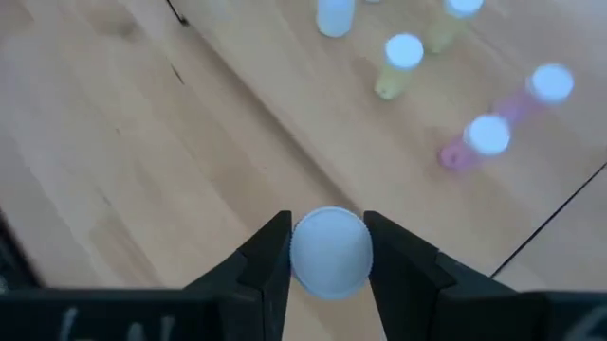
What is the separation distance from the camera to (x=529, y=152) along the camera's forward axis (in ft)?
0.843

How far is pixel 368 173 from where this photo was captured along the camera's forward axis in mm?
263

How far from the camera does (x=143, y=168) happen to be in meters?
0.323

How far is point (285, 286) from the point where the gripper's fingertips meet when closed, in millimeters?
33

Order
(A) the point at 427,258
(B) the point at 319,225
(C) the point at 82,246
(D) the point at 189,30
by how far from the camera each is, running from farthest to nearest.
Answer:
(D) the point at 189,30 → (C) the point at 82,246 → (B) the point at 319,225 → (A) the point at 427,258

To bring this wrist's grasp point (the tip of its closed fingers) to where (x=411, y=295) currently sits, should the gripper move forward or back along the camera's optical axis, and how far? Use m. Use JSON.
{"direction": "back", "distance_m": 0.035}

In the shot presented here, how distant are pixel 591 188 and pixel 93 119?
0.510 m

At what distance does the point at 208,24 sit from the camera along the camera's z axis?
1.006 ft

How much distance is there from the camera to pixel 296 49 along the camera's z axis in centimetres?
29.4

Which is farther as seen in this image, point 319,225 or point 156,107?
point 156,107

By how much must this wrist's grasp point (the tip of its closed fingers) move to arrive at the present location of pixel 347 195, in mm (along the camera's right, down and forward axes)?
(27, 4, 151)

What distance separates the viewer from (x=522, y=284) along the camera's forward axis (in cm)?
27.4

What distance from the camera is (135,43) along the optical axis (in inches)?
14.09

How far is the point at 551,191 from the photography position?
0.812 ft

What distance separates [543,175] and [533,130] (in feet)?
0.131

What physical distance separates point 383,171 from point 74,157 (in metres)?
0.325

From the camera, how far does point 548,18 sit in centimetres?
33.3

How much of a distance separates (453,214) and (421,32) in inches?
6.76

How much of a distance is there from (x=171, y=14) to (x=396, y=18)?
260 mm

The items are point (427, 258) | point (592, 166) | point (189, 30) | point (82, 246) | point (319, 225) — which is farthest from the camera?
point (189, 30)

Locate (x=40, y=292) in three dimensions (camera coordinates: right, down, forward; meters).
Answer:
(-0.030, 0.014, 0.034)

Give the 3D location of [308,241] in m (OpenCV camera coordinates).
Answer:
(0.002, 0.022, 0.094)

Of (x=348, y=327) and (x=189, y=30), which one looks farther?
(x=189, y=30)

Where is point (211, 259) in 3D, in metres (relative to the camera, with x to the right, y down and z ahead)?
(-0.089, 0.088, 0.298)

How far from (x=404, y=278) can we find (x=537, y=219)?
23.2cm

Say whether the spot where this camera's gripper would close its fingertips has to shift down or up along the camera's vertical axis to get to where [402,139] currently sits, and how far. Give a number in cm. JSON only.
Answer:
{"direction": "up", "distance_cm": 4.4}

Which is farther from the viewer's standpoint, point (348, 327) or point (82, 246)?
point (82, 246)
